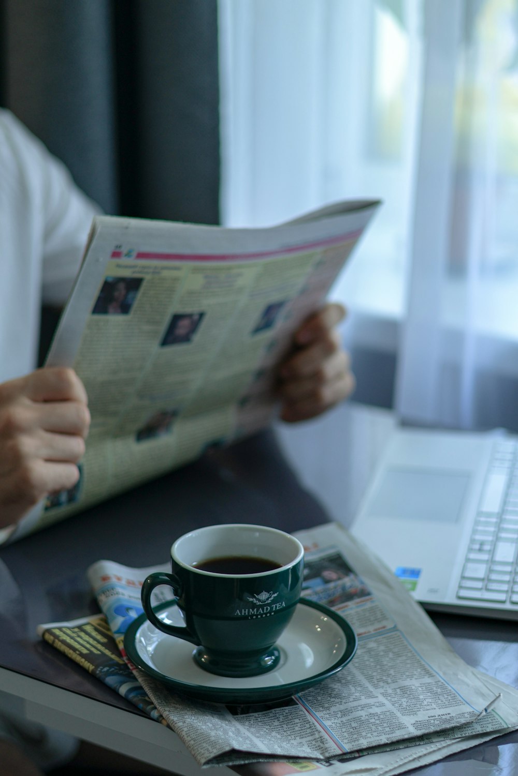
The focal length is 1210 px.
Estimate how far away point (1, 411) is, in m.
0.969
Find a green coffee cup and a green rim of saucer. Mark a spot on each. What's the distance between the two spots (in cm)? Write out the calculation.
Green coffee cup: pixel (232, 595), depth ≈ 77.8 cm
Green rim of saucer: pixel (243, 691), depth ≈ 77.0 cm
Offset in the image plane ≈ 6.0 cm
Depth offset = 77.8 − 77.0 = 0.8 cm
Straight-line distance = √(offset in the image plane² + depth offset²) = √(6.0² + 0.8²) = 6.1 cm
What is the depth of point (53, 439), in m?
0.978
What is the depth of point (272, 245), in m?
1.054
